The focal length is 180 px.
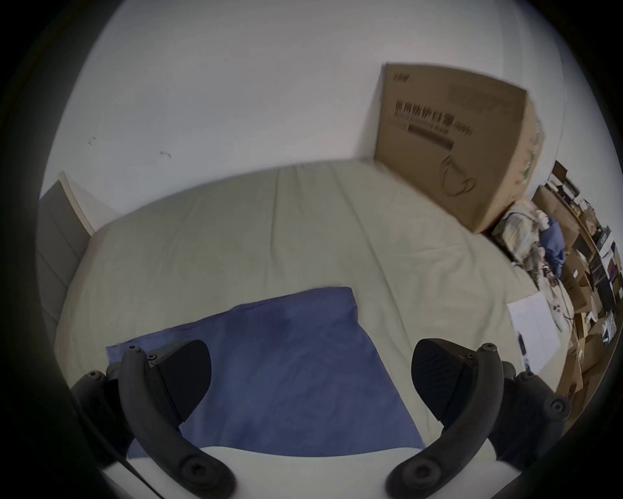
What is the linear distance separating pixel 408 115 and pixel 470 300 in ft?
2.234

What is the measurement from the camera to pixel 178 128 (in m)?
0.455

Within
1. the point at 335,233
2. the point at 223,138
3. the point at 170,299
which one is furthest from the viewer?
the point at 223,138

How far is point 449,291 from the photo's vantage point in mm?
300

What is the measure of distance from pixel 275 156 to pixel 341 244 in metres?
0.521

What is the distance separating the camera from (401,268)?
34.2 cm

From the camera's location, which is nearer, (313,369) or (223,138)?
(313,369)

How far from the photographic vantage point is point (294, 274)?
0.335 m

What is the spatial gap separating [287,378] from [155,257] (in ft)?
1.390

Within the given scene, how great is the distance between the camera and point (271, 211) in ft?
1.542

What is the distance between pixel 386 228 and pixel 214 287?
1.327 ft

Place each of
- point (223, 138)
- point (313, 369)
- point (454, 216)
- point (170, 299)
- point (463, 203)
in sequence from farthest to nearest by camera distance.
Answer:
1. point (223, 138)
2. point (454, 216)
3. point (463, 203)
4. point (170, 299)
5. point (313, 369)

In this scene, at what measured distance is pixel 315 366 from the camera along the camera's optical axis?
0.214 meters

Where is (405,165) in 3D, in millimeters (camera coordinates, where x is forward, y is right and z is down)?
(648, 389, -349)

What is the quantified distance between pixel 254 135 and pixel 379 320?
0.716 metres

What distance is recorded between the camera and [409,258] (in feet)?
1.180

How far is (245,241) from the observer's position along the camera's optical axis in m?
0.393

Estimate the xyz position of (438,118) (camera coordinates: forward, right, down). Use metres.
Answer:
(0.415, 0.427, -0.442)

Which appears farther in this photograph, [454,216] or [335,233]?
[454,216]

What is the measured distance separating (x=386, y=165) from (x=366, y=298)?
2.321 feet

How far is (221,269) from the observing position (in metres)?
0.338

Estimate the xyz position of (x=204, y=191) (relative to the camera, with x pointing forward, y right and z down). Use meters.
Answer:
(0.574, -0.388, -0.213)

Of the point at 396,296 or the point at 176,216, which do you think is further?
the point at 176,216
